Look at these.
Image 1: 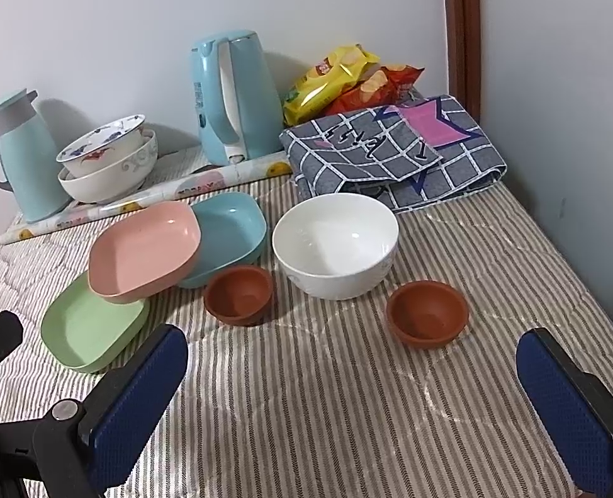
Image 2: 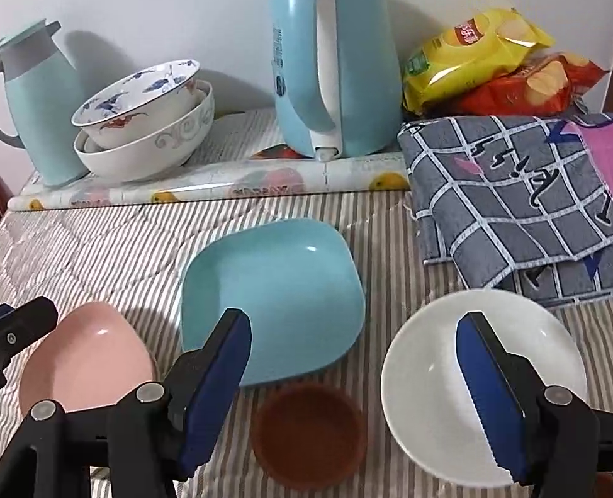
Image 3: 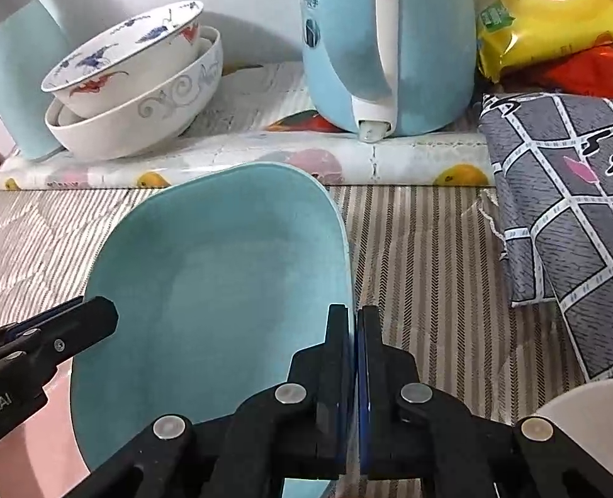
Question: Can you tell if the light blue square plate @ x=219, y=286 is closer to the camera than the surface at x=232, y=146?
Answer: yes

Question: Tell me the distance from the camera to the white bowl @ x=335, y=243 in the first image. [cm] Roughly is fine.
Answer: 41cm

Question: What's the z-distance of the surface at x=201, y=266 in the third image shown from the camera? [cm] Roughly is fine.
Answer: 18cm

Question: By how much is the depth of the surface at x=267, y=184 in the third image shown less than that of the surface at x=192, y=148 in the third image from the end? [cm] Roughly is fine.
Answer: 55cm

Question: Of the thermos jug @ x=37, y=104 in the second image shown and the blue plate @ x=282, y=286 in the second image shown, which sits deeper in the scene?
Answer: the thermos jug

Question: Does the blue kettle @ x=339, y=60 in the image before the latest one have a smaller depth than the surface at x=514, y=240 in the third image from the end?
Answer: yes

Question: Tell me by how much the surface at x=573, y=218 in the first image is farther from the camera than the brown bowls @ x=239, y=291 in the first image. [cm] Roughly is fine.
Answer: 8cm

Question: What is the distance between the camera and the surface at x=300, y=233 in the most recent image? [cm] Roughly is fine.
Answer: 16cm

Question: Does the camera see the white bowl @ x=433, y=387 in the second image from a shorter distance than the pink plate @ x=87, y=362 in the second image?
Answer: yes

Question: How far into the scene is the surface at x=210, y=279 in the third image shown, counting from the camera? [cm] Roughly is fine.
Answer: 18cm

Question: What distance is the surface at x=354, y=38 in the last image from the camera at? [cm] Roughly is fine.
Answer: 17cm

